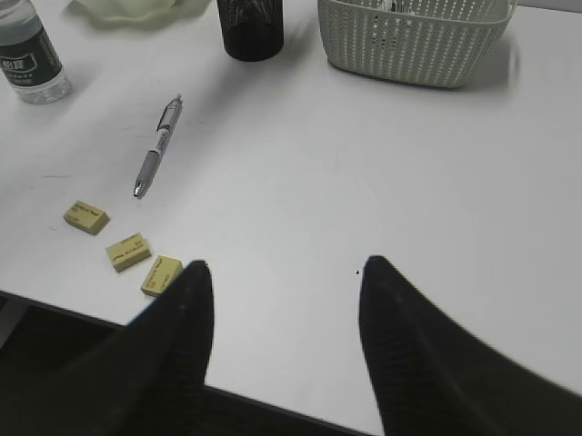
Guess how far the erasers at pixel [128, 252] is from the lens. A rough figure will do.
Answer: 37 cm
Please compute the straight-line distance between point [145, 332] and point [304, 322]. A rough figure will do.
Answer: 27 cm
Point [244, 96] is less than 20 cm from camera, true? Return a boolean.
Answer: false
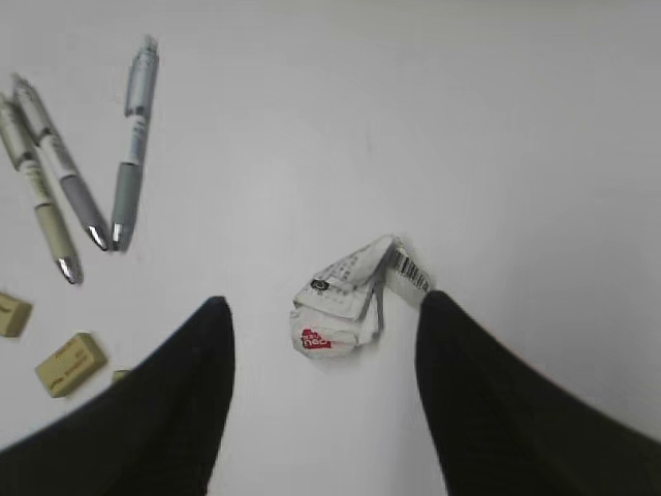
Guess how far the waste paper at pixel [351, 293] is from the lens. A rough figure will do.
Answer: 27 cm
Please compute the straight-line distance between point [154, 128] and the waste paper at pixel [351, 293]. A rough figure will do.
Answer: 16 cm
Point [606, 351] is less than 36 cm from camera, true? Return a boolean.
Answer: true
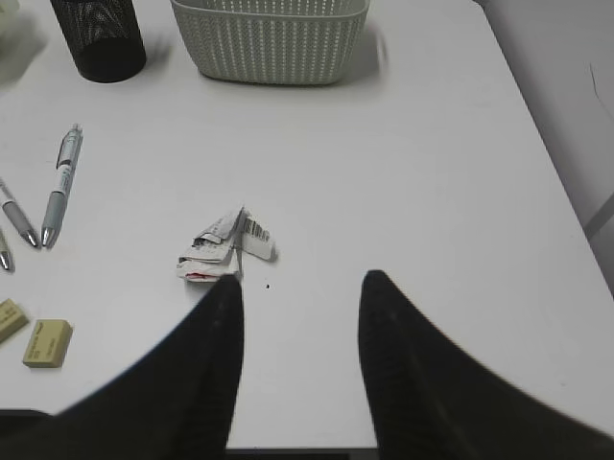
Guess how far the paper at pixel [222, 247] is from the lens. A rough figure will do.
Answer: 36 cm
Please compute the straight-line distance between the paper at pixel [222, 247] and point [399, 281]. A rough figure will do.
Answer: 14 cm
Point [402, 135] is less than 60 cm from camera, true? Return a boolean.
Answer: true
